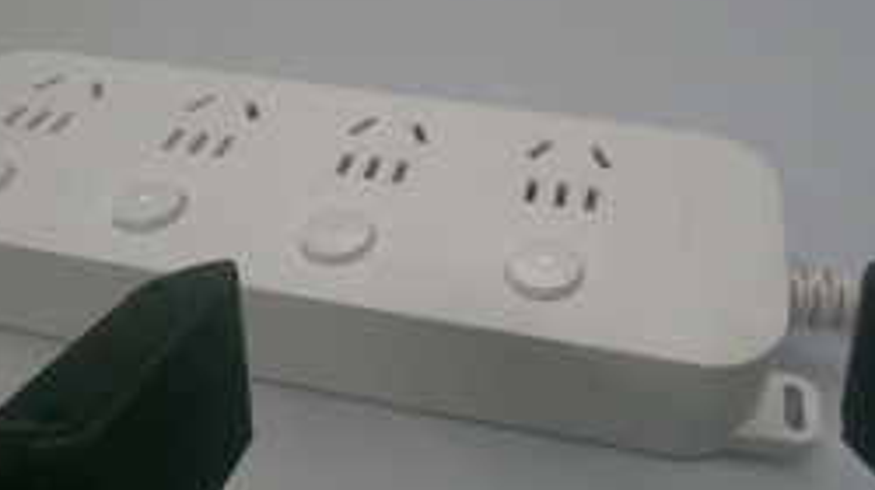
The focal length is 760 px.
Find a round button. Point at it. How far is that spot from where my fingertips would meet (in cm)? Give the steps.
Where the fingertips would meet: pixel (521, 296), depth ≈ 11.2 cm
Round button: pixel (547, 267), depth ≈ 14.6 cm
Forward = object depth - fingertip depth = 14.6 - 11.2 = 3.4 cm
Right of the fingertips ≈ 0.8 cm
Down from the fingertips ≈ -0.3 cm
Total distance = √(forward² + right² + down²) = √(3.4² + 0.8² + (-0.3)²) = 3.5 cm
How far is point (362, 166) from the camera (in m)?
0.169
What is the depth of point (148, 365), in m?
0.070
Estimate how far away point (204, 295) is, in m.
0.083
